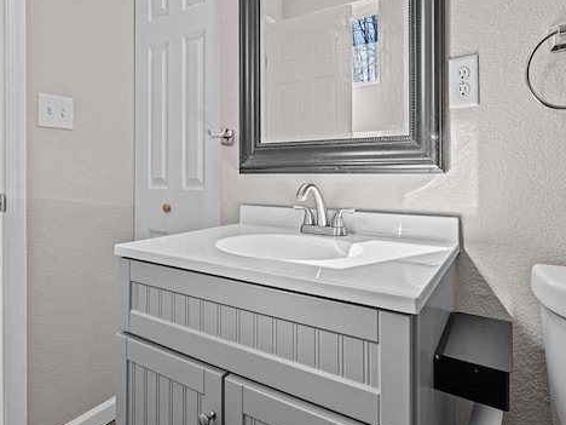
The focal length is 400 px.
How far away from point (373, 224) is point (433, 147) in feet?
0.86

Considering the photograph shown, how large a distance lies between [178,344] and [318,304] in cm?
37

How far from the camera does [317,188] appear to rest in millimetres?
1189

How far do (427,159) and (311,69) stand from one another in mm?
474

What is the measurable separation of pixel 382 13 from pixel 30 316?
58.3 inches

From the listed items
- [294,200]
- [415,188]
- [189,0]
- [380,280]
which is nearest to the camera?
[380,280]

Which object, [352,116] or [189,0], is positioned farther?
[189,0]

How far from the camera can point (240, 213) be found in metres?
1.40

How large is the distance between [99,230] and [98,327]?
0.38 meters

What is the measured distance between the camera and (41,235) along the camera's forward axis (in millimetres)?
1476

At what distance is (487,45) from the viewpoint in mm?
892

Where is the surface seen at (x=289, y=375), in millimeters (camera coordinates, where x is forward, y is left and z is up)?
(715, -15, -281)

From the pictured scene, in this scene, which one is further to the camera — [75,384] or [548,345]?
[75,384]

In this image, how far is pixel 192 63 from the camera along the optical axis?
1571 millimetres

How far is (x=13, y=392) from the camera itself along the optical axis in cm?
142

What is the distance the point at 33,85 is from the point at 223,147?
2.12 feet

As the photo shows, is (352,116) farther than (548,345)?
Yes

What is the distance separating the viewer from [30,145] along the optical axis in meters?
1.42

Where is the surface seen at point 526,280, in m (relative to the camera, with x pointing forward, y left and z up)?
(0.87, -0.56, -0.15)

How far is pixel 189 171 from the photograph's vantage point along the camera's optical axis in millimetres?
1609

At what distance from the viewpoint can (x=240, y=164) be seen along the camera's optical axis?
139 centimetres

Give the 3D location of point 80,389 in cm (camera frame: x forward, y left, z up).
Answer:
(162, 74, -65)

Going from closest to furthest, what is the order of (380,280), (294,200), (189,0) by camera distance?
(380,280) < (294,200) < (189,0)
